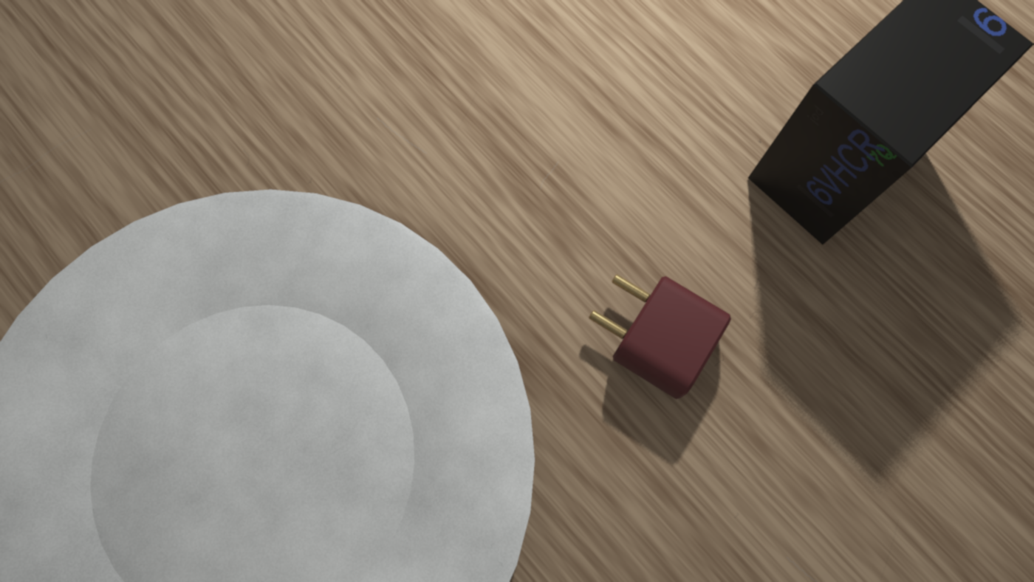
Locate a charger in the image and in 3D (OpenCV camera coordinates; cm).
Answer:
(667, 335), at (6.1, 1.8, 31.3)

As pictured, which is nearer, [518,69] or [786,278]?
[786,278]

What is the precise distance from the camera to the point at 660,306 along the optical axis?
31.6cm

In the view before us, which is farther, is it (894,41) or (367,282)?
(367,282)

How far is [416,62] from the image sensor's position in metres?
0.375

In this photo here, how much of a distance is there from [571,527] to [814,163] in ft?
0.582

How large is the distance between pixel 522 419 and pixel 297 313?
109mm

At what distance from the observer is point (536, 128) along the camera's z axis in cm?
36.5

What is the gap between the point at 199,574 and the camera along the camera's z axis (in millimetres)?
306

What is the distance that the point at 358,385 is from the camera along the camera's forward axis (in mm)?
327

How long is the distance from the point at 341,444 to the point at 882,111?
0.244 metres

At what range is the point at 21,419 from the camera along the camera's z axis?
1.031 feet

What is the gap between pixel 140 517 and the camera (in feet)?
1.023

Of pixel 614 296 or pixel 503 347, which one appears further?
pixel 614 296

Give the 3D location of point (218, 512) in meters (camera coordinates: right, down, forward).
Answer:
(-0.121, 0.090, 0.312)

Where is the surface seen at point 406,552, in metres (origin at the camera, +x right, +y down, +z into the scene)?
(-0.044, 0.103, 0.306)

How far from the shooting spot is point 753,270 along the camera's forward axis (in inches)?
13.64

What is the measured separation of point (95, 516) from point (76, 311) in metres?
0.085
